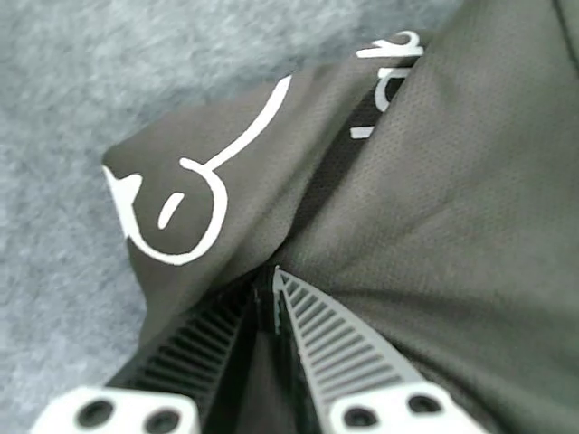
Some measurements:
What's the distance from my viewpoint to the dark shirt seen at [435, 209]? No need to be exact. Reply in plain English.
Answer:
The distance between the lens and the dark shirt seen at [435, 209] is 5 inches.
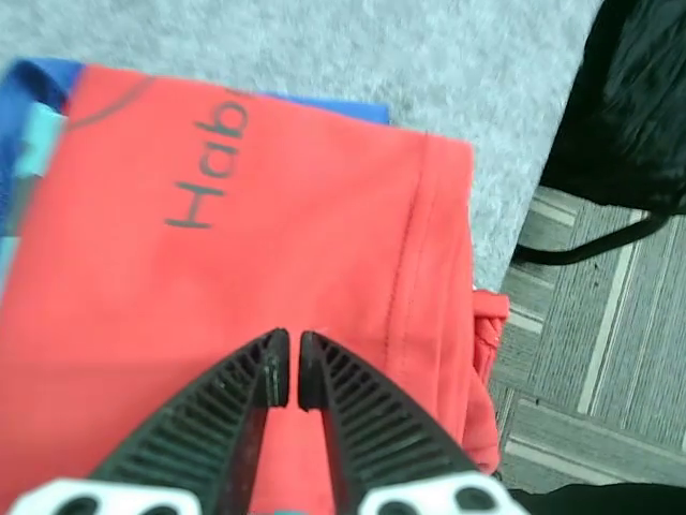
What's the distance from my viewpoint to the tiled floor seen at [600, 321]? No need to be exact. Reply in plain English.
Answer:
The distance between the lens and the tiled floor seen at [600, 321] is 41 inches.
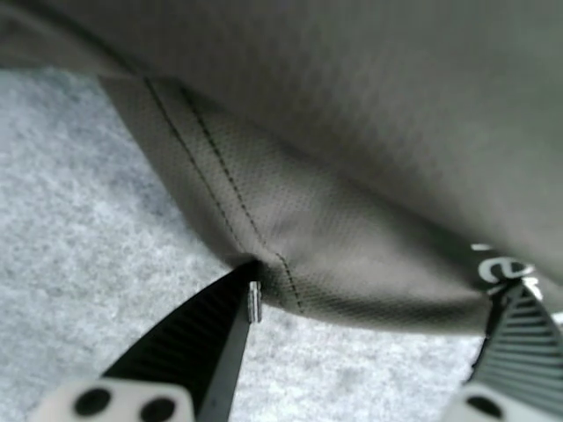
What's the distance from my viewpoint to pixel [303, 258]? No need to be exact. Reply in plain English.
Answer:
The distance between the lens and pixel [303, 258] is 5 inches.
